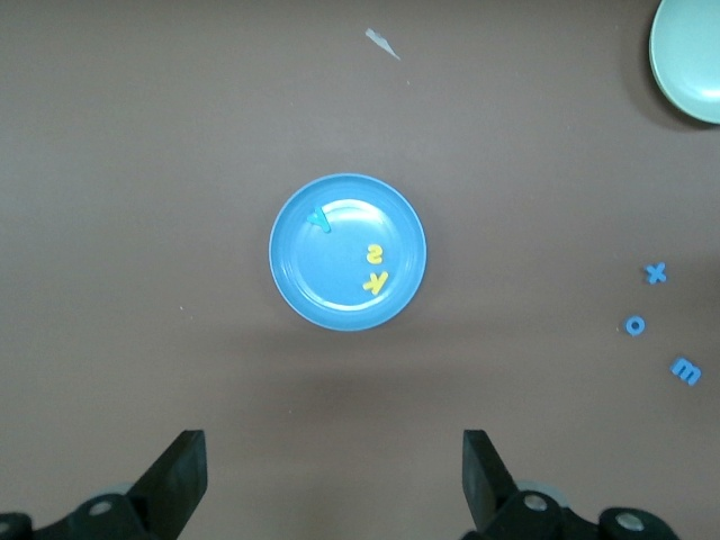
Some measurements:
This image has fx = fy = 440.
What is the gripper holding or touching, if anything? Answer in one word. Nothing
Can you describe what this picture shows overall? A plain grey-brown surface is seen from above, with a round blue plate near the middle holding a few small coloured characters. More small blue letters lie to the right, and part of a pale green dish shows in the top right corner. Two dark gripper fingers reach in from the bottom edge.
Give the 3D distance separating pixel column 199, row 150 and the blue plate @ column 326, row 281. about 9.2 inches
Give me the range from the camera to pixel column 613, row 403. about 23.3 inches
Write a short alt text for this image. Top-down view of small colourful letters on and beside a blue plate, with dark gripper fingers below.
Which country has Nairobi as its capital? Nairobi is the capital of Kenya.
